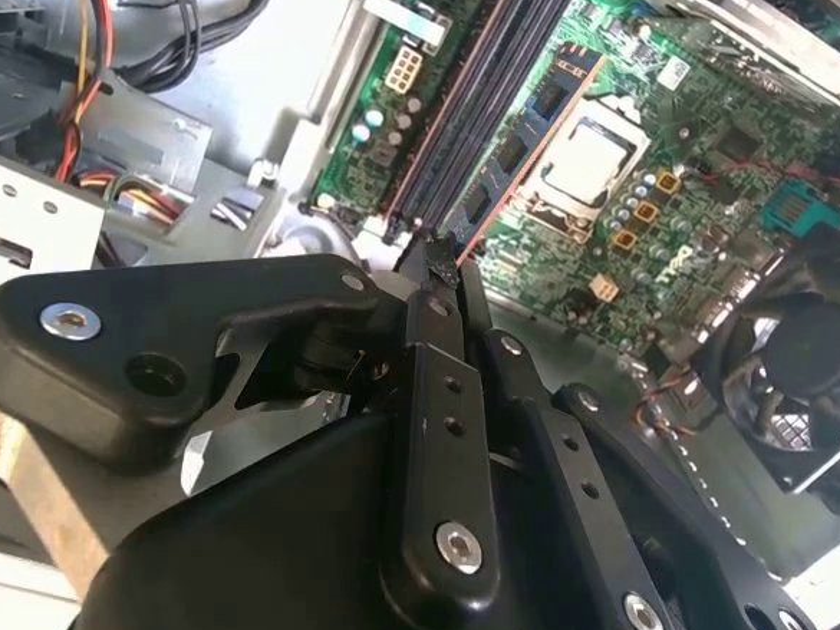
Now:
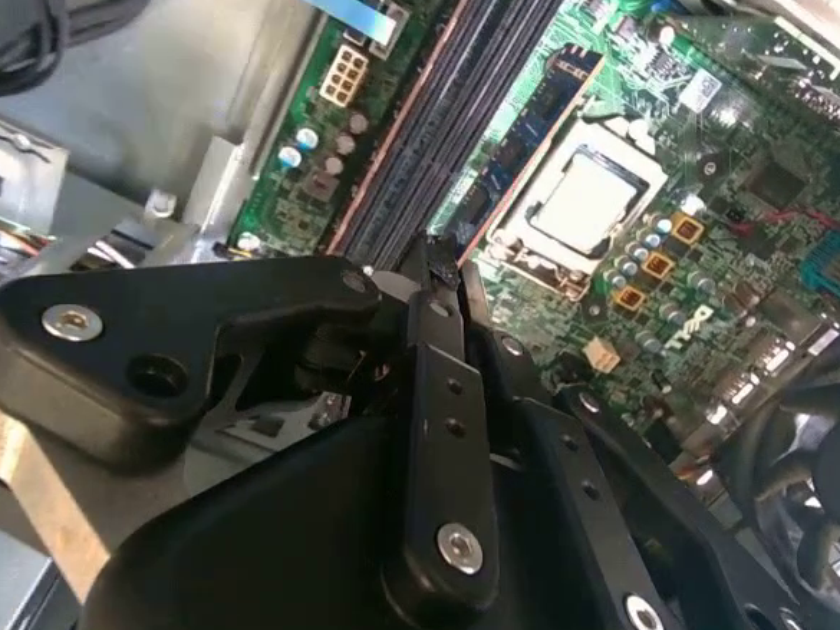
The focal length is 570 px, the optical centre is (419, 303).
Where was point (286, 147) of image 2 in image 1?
[357, 125]
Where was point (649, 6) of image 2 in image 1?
[631, 10]
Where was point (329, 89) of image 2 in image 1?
[392, 80]
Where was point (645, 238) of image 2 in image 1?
[635, 190]
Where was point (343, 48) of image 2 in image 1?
[403, 48]
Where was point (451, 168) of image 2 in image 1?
[483, 139]
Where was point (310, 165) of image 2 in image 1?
[375, 139]
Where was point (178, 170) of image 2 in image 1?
[269, 147]
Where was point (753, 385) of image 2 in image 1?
[728, 311]
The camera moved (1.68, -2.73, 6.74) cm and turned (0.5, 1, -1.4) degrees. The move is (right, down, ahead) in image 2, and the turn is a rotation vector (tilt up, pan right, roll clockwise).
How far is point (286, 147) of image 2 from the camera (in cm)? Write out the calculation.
In image 1: (357, 125)
Lens distortion: small
Corrected for the turn = (357, 125) rotated by (-0.5, -1, 1.4) degrees = (351, 129)
Parallax in x = 351 - 286 = 65 px
Pixels from centre = 351 - 419 = -68 px
Depth = (focal length * move right - pixels from centre * move ahead) / parallax = (570 * 1.68 - (-68) * 6.74) / 65 = (957.6 - (-458.32)) / 65 = 1415.92 / 65 = 21.8 cm
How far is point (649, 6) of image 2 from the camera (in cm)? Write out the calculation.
In image 1: (631, 10)
Lens distortion: small
Corrected for the turn = (631, 10) rotated by (-0.5, -1, 1.4) degrees = (626, 23)
Parallax in x = 626 - 649 = -23 px
Pixels from centre = 626 - 419 = 207 px
Depth = (focal length * move right - pixels from centre * move ahead) / parallax = (570 * 1.68 - 207 * 6.74) / (-23) = (957.6 - 1395.18) / (-23) = -437.58 / (-23) = 19.0 cm
